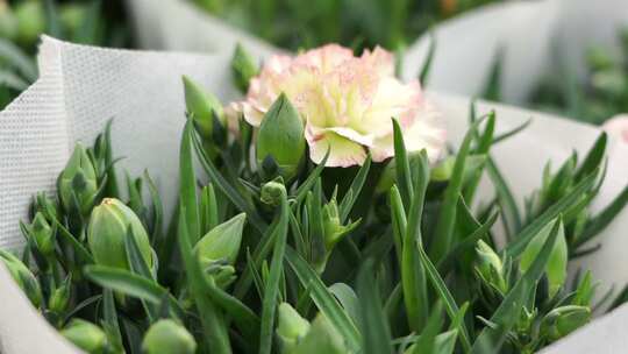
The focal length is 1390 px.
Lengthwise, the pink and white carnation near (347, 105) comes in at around 0.050 m.
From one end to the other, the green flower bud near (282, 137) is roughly 0.020 m.
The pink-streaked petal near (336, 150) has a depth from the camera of 0.339 m.
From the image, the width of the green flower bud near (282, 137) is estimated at 0.011 m.
